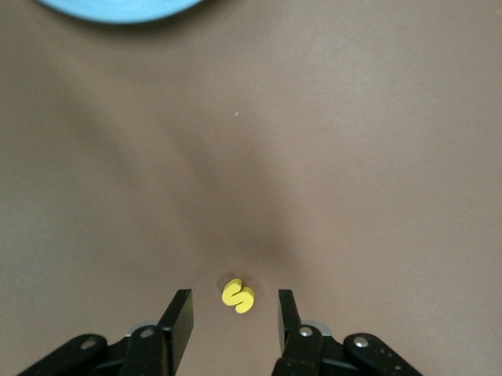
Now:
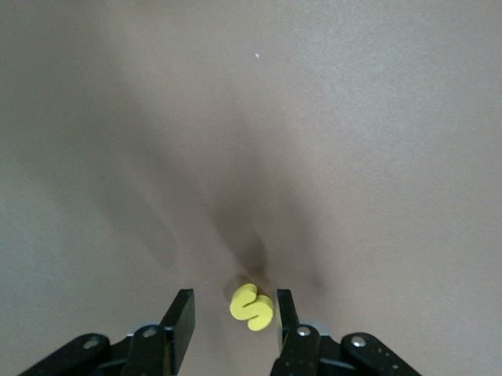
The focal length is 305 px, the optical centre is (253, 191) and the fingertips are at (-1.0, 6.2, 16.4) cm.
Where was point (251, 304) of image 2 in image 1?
[237, 293]
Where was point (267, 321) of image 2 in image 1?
[250, 305]
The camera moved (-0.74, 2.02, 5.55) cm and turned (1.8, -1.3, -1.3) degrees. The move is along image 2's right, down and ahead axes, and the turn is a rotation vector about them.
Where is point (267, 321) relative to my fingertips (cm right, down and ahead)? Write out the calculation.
Match in image 1: (250, 305)
Lens distortion: small
Corrected for the turn = (250, 305) rotated by (-1.8, 1.3, 1.3) degrees = (254, 316)
Parallax in x = 254 - 267 = -13 px
Pixels from centre = 254 - 253 = 1 px
Depth = (focal length * move right - pixels from centre * move ahead) / parallax = (305 * (-0.74) - 1 * 5.55) / (-13) = (-225.7 - 5.55) / (-13) = -231.25 / (-13) = 17.8 cm
Right of the camera = (x - centre x) * depth / focal length = (267 - 253) * 17.8 / 305 = 0.8 cm
Down from the camera = (y - centre y) * depth / focal length = (321 - 191) * 17.8 / 305 = 7.6 cm
From the fingertips = (right, down, depth) - fingertips = (0.8, 7.6, 17.8) - (-1.0, 6.2, 16.4) = (1.8, 1.4, 1.4) cm
Between the fingers? maybe
